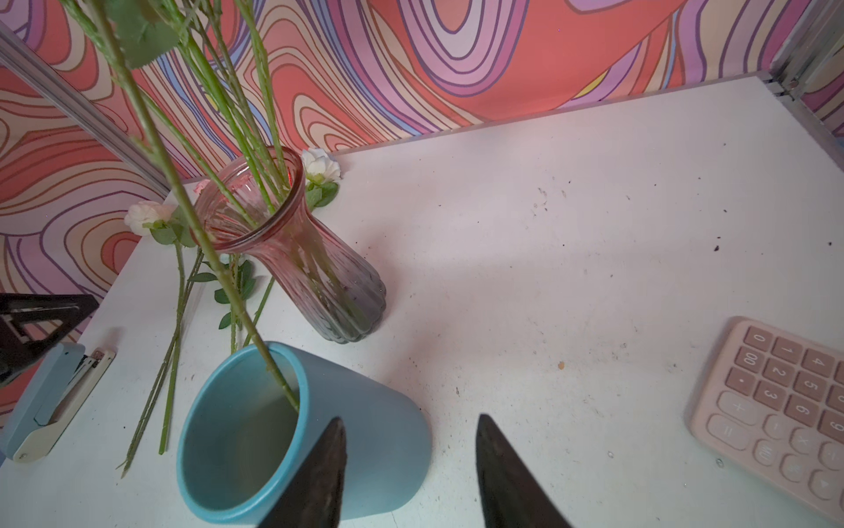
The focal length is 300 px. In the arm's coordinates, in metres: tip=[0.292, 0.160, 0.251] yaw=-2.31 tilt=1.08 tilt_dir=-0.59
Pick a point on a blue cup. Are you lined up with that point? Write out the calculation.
Blue cup: at (247, 442)
Where the gripper would land, going straight down: (471, 465)
Error right in the image ≈ -0.117 m
Error up in the image ≈ 0.005 m
Image right, in the arm's axes = (cos(yaw), sin(yaw)) = (cos(-2.31), sin(-2.31)) = (-0.674, -0.739)
Image up, in the arm's axes = (-sin(yaw), cos(yaw)) = (0.739, -0.674)
Move = error right × image right + error up × image up = -0.117 × (-0.674, -0.739) + 0.005 × (0.739, -0.674) = (0.083, 0.083) m
New position = tip + move = (0.292, 0.160) + (0.083, 0.083) = (0.375, 0.243) m
Length of the move = √(0.083² + 0.083²) = 0.117 m
Lined up (within 0.02 m)? 0.117 ≥ 0.02, so no
